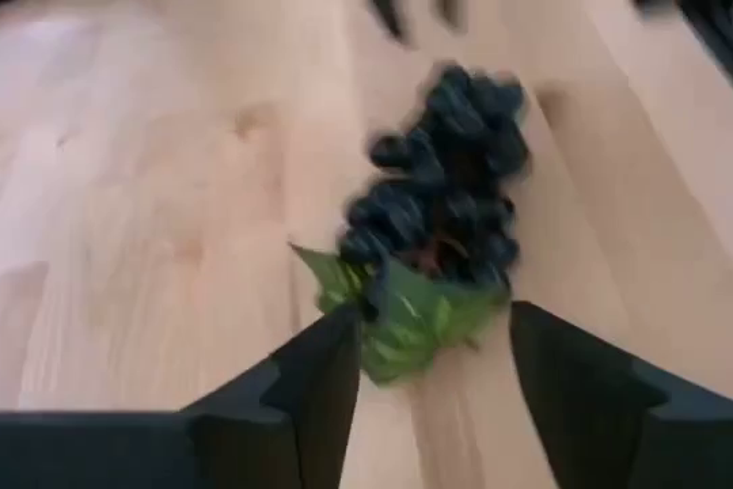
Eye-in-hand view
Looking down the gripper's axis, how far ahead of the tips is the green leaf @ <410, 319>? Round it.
1 in.
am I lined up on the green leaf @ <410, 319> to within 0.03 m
Yes.
